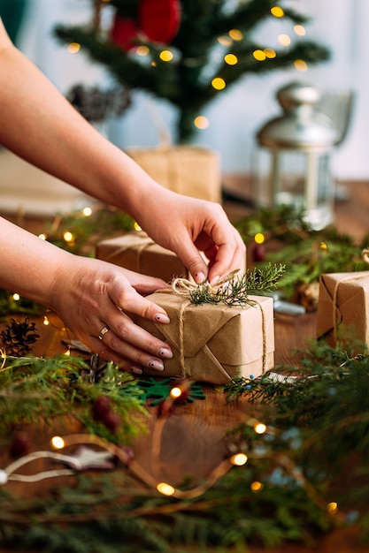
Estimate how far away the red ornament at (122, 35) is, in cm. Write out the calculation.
Edge pixels: (129, 18), (121, 48)
Physical size ≈ 8.8 cm
Size in pixels = √((129 − 121)² + (48 − 18)²) = 31 px
Focal length ≈ 720 px
Distance from the camera = focal length × physical size / size in pixels = 720 × 8.8 / 31 = 204.4 cm
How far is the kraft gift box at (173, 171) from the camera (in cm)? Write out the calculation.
Edge pixels: (127, 153), (220, 174)
Physical size ≈ 24.2 cm
Size in pixels = √((220 − 127)² + (174 − 153)²) = 95 px
Distance from the camera = focal length × physical size / size in pixels = 720 × 24.2 / 95 = 183.4 cm
